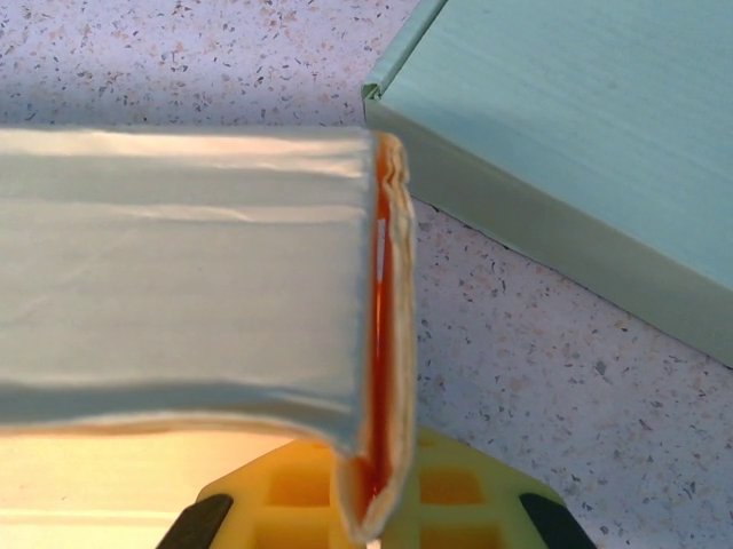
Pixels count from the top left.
> Distance, the surface at [288, 238] to the surface at [326, 29] in mm?
~122 millimetres
> In this picture, how far from the camera is the surface at [85, 268] in mm?
~88 millimetres
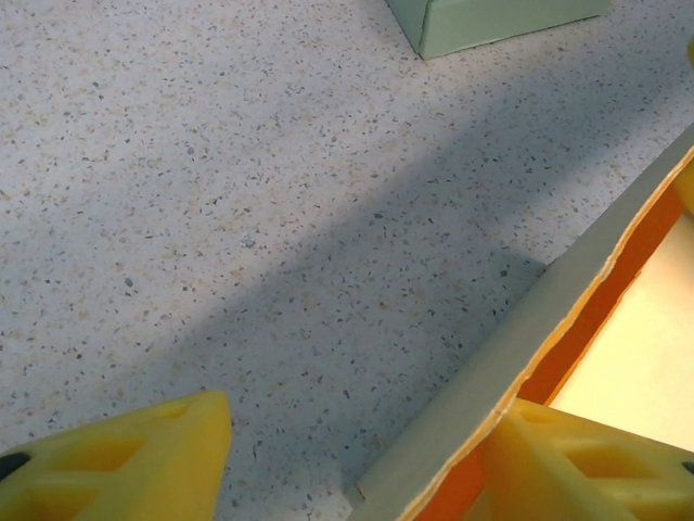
> Distance, the surface at [116, 344] to the surface at [416, 58] in mm?
~253 millimetres
> In this picture, how far from the camera is the surface at [291, 200] in mm?
~239 millimetres
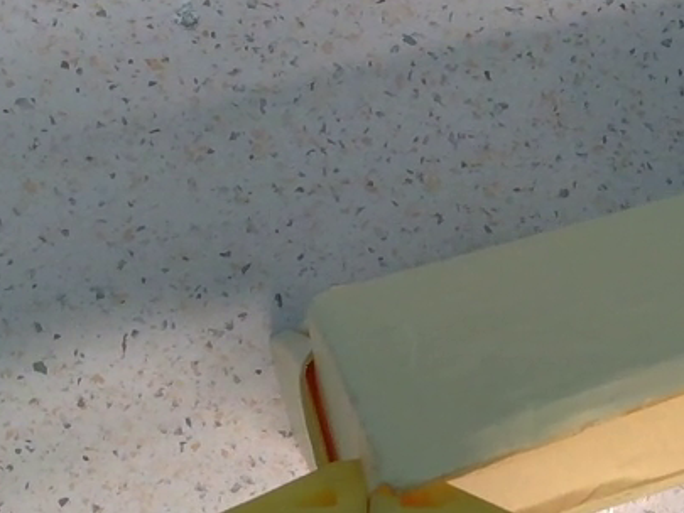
> Distance, the surface at [595, 237] to the surface at [318, 203] in mm?
~106 millimetres
> In this picture, how far from the camera is the surface at [595, 237] in mm?
~122 millimetres
